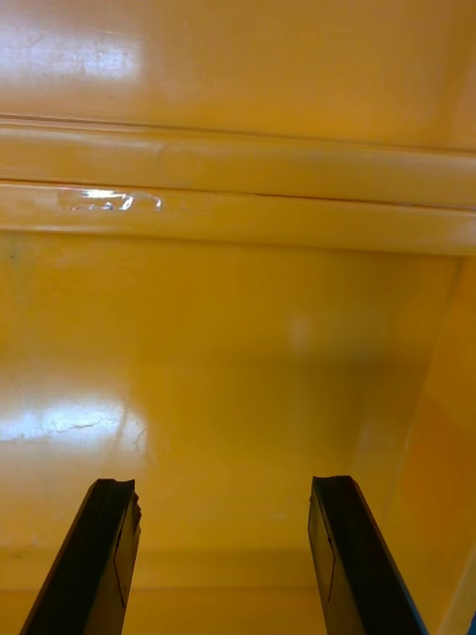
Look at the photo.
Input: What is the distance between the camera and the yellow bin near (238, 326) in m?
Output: 0.204
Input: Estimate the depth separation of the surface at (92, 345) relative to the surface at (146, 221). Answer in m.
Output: 0.074
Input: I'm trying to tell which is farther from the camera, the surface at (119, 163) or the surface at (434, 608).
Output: surface at (434, 608)
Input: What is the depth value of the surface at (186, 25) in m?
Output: 0.154
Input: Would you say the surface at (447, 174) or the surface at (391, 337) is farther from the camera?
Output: surface at (391, 337)
